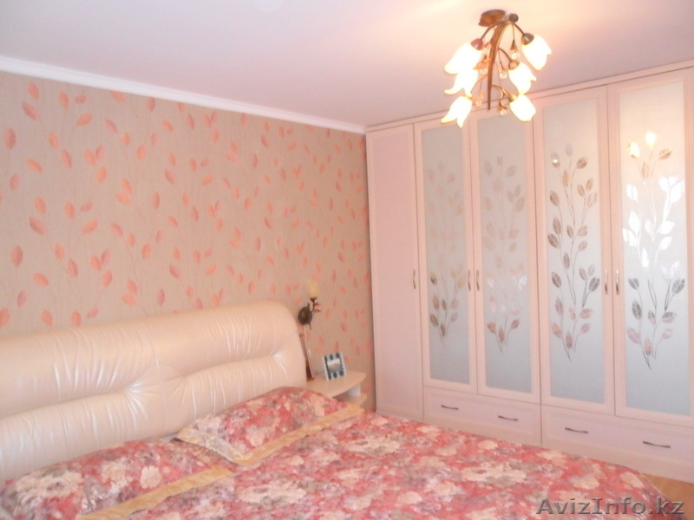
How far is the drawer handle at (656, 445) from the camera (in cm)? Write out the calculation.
Endpoints: (642, 442), (671, 447)
True span ≈ 18.1 cm
Apparent span = √((671 - 642)² + (447 - 442)²) = 29 px
Focal length ≈ 540 px
Depth = focal length × true span / apparent span = 540 × 18.1 / 29 = 337.0 cm
